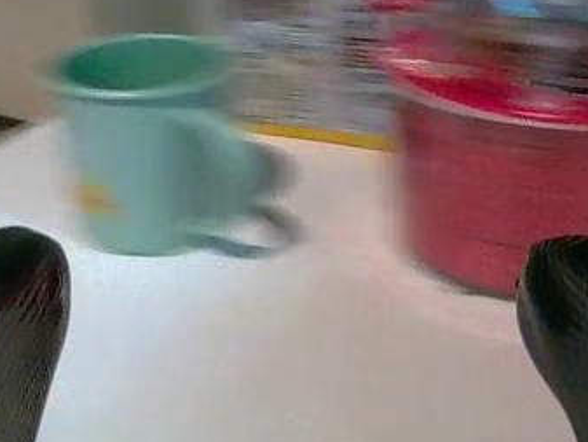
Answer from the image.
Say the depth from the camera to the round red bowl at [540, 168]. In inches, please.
9.8 in

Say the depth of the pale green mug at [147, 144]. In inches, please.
11.1 in

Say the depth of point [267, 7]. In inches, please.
15.4 in

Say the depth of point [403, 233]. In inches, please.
12.2 in

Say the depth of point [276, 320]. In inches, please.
10.7 in

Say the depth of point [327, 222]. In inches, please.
13.1 in

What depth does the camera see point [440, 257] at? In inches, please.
11.4 in

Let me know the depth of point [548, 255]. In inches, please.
3.8 in

